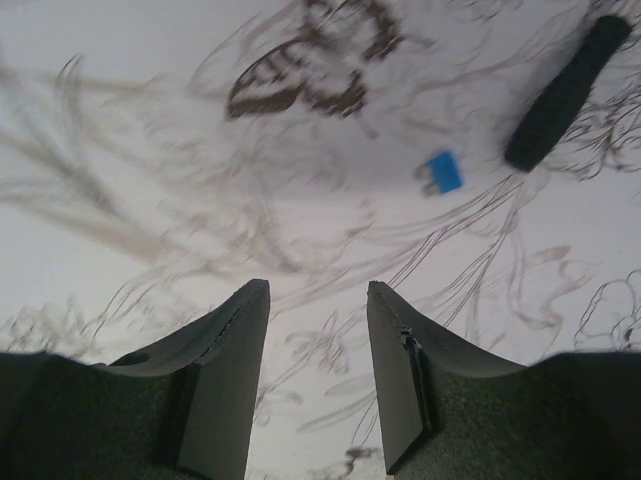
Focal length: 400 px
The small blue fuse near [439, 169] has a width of 0.7 inches.
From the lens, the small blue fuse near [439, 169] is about 7.4 inches away.
